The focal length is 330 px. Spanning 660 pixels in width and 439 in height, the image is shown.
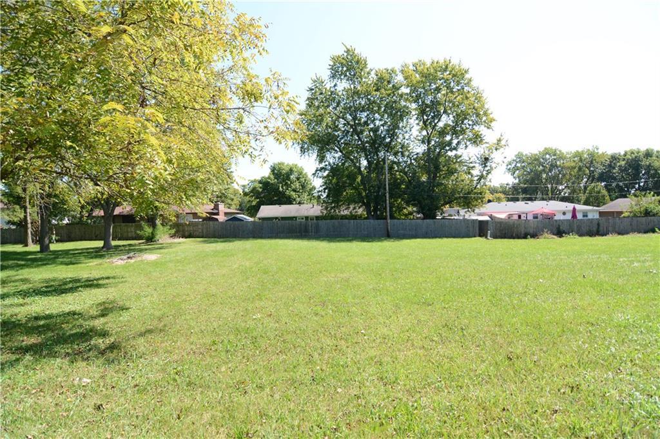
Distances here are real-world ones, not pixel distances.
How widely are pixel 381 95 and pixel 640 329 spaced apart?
30.9 m

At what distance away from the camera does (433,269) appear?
34.6ft

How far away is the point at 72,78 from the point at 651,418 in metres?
6.88

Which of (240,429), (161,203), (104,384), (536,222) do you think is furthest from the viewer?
(536,222)

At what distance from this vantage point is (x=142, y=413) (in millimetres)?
3113

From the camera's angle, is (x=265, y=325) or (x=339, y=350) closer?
(x=339, y=350)

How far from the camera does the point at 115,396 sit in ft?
11.2

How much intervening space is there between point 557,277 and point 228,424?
880cm

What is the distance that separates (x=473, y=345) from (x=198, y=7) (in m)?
5.69

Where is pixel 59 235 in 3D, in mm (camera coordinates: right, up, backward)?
(-25092, -1525, -30750)

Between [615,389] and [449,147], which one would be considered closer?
[615,389]

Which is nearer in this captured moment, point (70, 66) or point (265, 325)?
point (70, 66)

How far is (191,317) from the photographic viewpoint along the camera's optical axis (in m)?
6.11

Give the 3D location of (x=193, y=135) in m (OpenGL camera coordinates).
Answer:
(-2.60, 1.61, -6.32)

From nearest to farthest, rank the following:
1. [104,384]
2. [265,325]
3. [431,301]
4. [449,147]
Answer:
[104,384]
[265,325]
[431,301]
[449,147]

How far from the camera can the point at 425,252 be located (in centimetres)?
1608

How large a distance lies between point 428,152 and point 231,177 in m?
28.1

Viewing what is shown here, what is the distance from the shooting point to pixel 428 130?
33.8 m

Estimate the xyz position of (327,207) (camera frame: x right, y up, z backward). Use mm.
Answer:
(-250, 1319, -36656)

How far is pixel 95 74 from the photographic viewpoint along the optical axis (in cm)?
437

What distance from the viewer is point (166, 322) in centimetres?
586

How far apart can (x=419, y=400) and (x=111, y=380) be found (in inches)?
134

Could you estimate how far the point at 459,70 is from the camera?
32.1m
